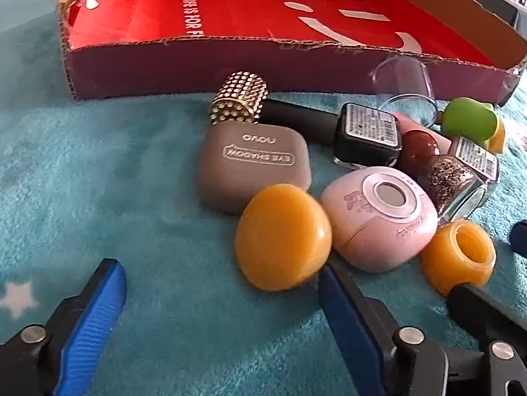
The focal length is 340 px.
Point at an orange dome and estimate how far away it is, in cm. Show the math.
Pixel: (283, 237)
Opposite edges: (247, 280), (314, 199)
Size in the image = √((314 - 247)² + (280 - 199)²) = 105 px
True size ≈ 3.8 cm
Distance from the camera = focal length × true size / size in the image = 340 × 3.8 / 105 = 12.3 cm
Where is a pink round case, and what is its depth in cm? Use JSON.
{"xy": [381, 217], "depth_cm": 11.7}
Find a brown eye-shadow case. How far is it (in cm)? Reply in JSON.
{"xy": [254, 167], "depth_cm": 14.1}
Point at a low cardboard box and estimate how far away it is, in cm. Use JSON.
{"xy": [279, 76], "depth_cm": 19.8}
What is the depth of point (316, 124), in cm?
17.3
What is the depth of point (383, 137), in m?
0.159
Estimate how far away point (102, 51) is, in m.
0.167
